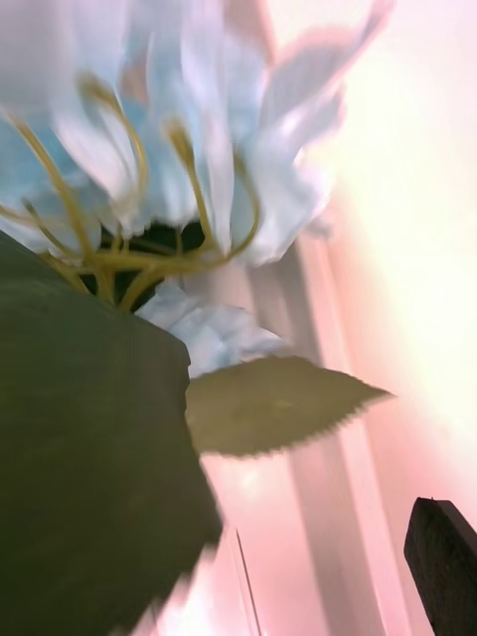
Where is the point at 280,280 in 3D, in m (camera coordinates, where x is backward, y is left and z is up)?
(-0.215, -0.024, 0.021)

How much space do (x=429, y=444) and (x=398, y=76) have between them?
0.697ft

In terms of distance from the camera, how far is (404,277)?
0.22 metres

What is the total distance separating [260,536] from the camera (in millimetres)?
207

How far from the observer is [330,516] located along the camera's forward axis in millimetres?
210

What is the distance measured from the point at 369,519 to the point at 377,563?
0.081 feet

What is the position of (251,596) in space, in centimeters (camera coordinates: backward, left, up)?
(-20.1, -0.8, -14.5)

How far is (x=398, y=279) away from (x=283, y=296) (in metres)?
0.07

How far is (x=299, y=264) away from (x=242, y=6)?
6.00 inches

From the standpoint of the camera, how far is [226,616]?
0.19 meters

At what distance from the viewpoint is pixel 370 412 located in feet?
0.70

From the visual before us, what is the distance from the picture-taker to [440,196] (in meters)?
0.22

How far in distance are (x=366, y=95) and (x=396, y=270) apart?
103 mm

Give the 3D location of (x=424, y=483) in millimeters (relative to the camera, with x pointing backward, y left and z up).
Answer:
(-215, -105, -92)

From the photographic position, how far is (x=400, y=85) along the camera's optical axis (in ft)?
0.73

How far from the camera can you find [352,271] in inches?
8.57

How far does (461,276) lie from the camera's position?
22.1 centimetres

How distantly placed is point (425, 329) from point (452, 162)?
0.324ft
